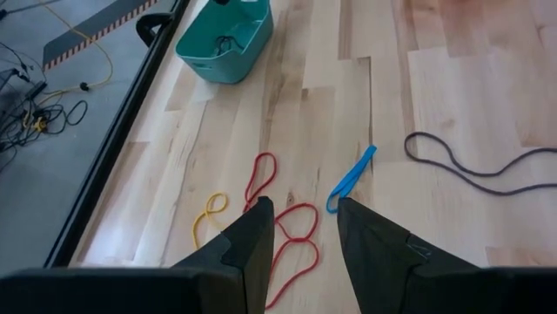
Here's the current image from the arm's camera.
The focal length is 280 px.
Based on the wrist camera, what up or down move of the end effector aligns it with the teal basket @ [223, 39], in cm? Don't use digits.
eight centimetres up
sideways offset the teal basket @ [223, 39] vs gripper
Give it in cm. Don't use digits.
eleven centimetres left
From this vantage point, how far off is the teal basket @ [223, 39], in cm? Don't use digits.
forty-seven centimetres
